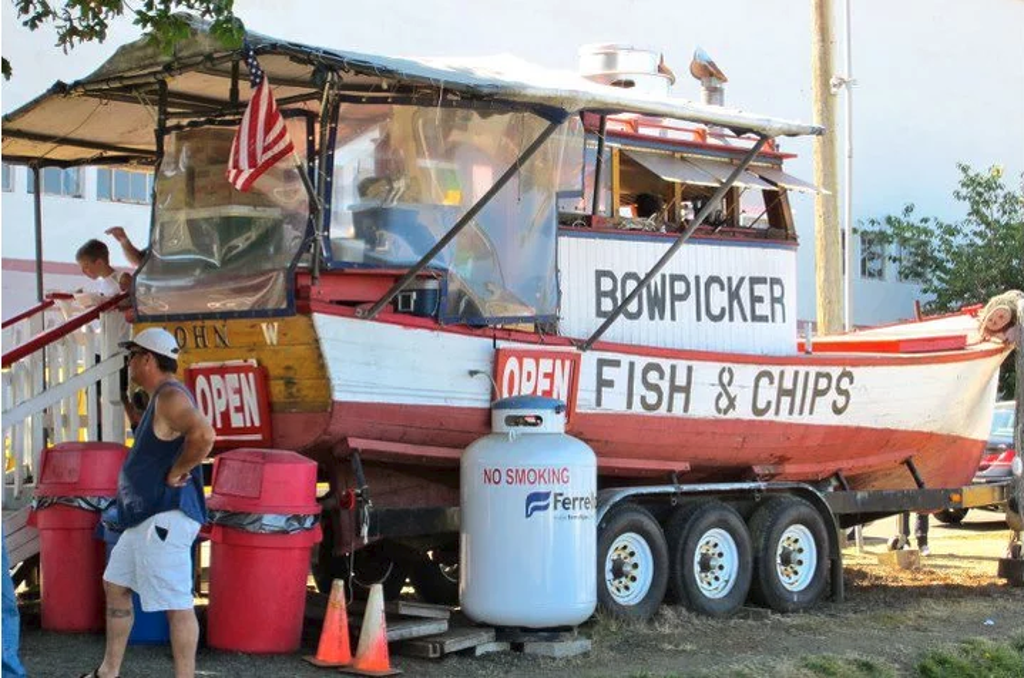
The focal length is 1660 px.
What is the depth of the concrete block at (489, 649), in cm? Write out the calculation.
Opposite edges: (468, 652), (510, 645)
Actual size ≈ 24.9 cm
Size in the image = √((510 - 468)² + (652 - 645)²) = 43 px
Depth = focal length × actual size / size in the image = 1660 × 24.9 / 43 = 961.3 cm
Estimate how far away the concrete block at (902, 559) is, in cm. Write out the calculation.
Opposite edges: (879, 562), (921, 557)
Actual size ≈ 38.9 cm
Size in the image = √((921 - 879)² + (562 - 557)²) = 42 px
Depth = focal length × actual size / size in the image = 1660 × 38.9 / 42 = 1537.5 cm
